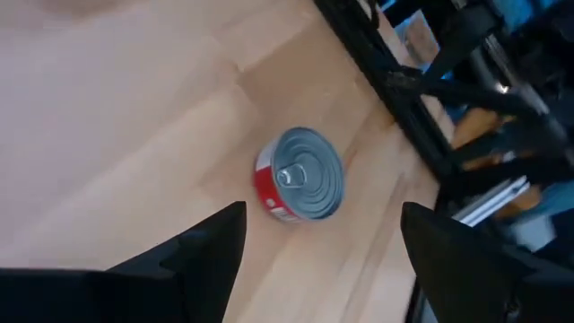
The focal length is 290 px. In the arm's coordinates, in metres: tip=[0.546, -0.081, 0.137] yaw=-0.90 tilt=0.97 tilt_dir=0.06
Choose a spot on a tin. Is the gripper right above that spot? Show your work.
Tin: at (300, 175)
Spot straight below the gripper: (182, 247)
Error right in the image ≈ 0.084 m
Error up in the image ≈ 0.065 m
Image right, in the arm's axes = (cos(yaw), sin(yaw)) = (cos(-0.90), sin(-0.90)) = (0.622, -0.783)
Image up, in the arm's axes = (-sin(yaw), cos(yaw)) = (0.783, 0.622)
Move = error right × image right + error up × image up = 0.084 × (0.622, -0.783) + 0.065 × (0.783, 0.622) = (0.103, -0.025) m
New position = tip + move = (0.546, -0.081) + (0.103, -0.025) = (0.649, -0.106) m
Distance to move = √(0.103² + (-0.025)²) = 0.106 m
Lined up (within 0.02 m)? 0.106 ≥ 0.02, so no
